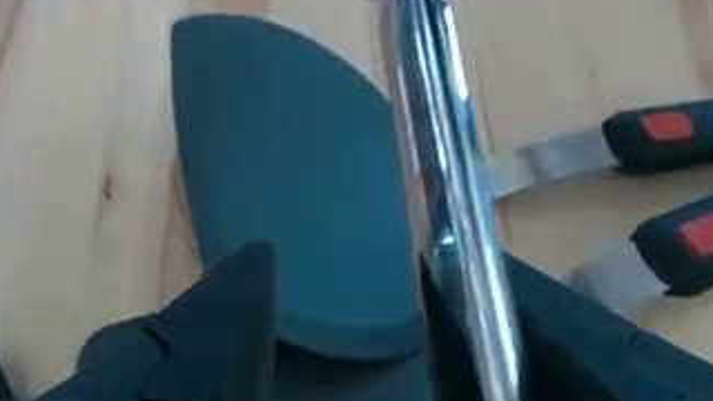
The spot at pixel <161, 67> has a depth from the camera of 296 mm.
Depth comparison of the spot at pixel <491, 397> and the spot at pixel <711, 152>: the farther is the spot at pixel <711, 152>.
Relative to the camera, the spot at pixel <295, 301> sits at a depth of 195 mm.
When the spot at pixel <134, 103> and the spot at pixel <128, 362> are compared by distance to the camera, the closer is the spot at pixel <128, 362>.
